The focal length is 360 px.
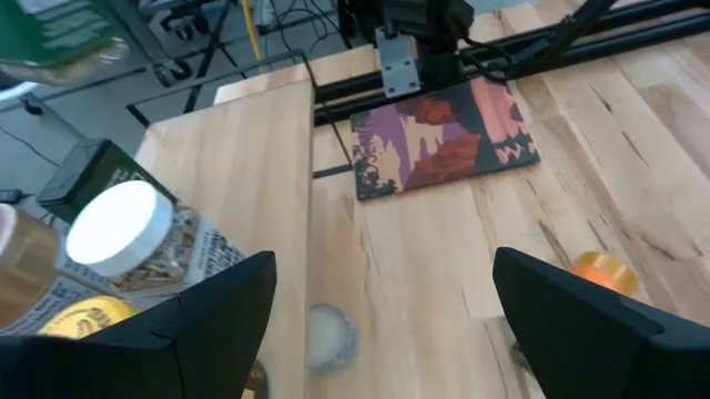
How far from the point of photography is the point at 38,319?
17.9cm

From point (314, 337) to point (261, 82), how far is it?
0.50 meters

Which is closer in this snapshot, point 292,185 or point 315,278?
point 292,185

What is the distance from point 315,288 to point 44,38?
306mm

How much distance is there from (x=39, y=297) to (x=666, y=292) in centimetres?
44.4

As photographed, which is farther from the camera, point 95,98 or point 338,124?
point 95,98

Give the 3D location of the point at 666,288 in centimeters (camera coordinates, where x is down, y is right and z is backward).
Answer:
(7.4, 26.7, -30.8)

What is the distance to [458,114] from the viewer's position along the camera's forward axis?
1.540 ft

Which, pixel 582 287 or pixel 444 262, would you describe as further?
pixel 444 262

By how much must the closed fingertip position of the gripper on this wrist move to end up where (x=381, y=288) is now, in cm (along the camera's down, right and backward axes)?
(7.0, 1.4, -26.7)

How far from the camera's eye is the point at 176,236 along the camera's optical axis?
0.563 ft

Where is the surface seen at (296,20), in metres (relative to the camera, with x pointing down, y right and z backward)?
(-1.192, -0.398, -2.330)

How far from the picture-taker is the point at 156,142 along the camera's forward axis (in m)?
0.38

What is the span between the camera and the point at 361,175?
46.0 centimetres

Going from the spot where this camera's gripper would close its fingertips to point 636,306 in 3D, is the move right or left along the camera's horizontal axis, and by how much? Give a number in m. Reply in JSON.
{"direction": "right", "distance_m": 0.043}

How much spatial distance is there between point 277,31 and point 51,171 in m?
1.63

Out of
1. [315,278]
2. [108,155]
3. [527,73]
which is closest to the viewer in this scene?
[108,155]

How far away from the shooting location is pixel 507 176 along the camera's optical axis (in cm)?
41.2

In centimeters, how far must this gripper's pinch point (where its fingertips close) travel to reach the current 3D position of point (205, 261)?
11.8

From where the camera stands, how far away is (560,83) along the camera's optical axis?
1.548 feet

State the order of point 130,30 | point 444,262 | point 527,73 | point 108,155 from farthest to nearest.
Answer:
point 130,30 > point 527,73 > point 444,262 > point 108,155

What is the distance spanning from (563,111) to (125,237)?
0.48m

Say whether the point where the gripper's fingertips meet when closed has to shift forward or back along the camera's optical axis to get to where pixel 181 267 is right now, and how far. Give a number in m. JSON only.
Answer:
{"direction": "forward", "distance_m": 0.060}

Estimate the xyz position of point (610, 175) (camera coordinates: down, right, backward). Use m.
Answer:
(-0.030, 0.270, -0.380)

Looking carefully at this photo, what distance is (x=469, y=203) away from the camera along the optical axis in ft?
1.33

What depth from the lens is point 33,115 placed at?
104.01 inches

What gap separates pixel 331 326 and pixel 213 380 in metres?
0.27
